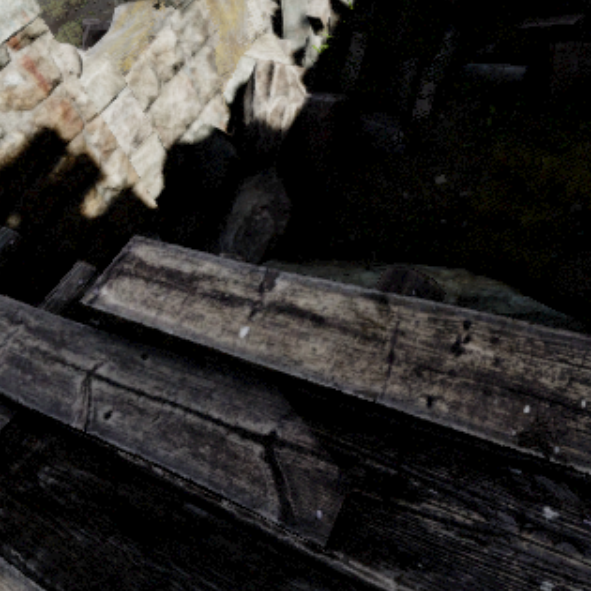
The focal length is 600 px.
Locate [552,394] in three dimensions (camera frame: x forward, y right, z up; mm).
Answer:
(1628, 645, -241)

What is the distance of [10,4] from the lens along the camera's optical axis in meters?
3.43

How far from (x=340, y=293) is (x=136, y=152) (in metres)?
3.39

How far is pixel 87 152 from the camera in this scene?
417 centimetres

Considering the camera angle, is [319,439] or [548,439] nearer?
[548,439]

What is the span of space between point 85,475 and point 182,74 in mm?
4459

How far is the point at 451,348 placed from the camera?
1779mm

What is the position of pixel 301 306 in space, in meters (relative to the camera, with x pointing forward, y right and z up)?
(2.02, 0.01, -0.03)

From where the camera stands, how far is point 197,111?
5751 mm

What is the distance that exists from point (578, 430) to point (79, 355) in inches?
65.6

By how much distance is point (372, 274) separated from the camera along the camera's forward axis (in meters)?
4.39

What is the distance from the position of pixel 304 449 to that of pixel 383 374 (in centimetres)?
31

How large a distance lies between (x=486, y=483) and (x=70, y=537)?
119 cm

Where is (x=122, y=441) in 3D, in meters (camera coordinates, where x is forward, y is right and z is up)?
(1.96, -0.56, -0.46)

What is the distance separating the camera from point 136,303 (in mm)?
2225

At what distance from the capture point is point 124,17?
5.34 meters

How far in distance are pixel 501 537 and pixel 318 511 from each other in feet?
1.44

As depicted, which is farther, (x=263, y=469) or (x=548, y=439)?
(x=263, y=469)

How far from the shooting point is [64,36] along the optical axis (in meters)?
10.2

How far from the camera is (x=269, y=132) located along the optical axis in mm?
5666
